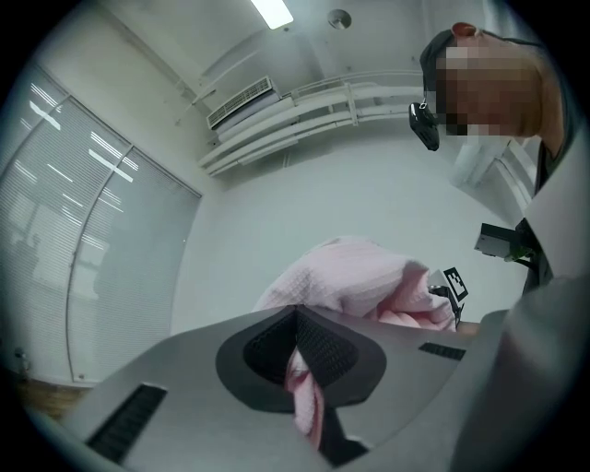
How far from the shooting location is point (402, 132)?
1.108 m

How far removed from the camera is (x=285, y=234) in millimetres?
1207

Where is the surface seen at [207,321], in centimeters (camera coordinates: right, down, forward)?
(-89.4, 88.1, 117.9)

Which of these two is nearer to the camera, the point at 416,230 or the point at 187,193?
the point at 416,230

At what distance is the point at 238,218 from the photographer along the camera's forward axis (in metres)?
1.573

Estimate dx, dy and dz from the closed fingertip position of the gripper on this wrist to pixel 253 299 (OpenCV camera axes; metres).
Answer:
(-0.353, 0.475, 0.983)

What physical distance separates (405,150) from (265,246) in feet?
5.434

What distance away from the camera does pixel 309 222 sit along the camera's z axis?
115.5cm

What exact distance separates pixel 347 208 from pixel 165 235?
183.5 cm

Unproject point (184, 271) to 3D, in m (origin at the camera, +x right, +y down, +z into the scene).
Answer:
(-1.250, 0.398, 1.331)

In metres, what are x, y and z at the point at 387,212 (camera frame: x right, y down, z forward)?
(0.696, -0.181, 0.912)

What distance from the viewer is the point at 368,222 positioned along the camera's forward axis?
0.949m

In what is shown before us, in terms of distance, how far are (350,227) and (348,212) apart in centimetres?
13.3

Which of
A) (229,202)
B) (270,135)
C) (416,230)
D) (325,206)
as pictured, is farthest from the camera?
(229,202)

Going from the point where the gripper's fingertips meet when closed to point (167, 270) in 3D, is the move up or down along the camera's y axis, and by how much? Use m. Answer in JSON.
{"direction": "down", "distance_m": 0.310}

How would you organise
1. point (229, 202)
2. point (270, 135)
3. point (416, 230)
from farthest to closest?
point (229, 202)
point (270, 135)
point (416, 230)

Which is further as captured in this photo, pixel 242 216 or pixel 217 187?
pixel 217 187

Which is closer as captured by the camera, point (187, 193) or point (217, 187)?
point (187, 193)

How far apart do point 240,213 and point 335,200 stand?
3.617ft

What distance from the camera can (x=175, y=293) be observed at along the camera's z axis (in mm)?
1199

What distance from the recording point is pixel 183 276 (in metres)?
1.310

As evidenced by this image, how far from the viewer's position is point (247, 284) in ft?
3.842

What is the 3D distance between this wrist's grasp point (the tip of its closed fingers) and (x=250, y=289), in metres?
1.175

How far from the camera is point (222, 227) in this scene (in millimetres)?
1646

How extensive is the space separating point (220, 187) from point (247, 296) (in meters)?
1.691

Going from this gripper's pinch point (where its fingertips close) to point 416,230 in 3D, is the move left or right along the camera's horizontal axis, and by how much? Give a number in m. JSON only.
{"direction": "right", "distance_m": 0.839}

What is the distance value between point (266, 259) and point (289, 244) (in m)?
0.237
